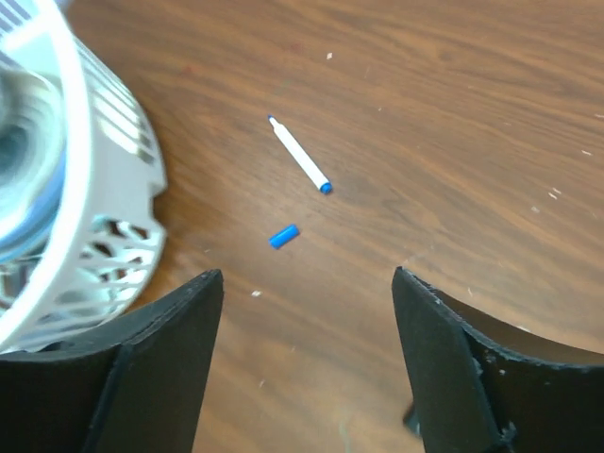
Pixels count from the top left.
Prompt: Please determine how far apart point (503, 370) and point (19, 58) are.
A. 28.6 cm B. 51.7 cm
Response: B.

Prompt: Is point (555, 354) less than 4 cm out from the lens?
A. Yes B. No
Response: B.

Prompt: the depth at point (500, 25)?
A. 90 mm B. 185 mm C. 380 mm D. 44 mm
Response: C.

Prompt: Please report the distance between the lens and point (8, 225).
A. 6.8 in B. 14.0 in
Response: B.

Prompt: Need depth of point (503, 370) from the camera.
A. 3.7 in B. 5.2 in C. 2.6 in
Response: C.

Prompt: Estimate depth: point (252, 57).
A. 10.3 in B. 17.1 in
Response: B.

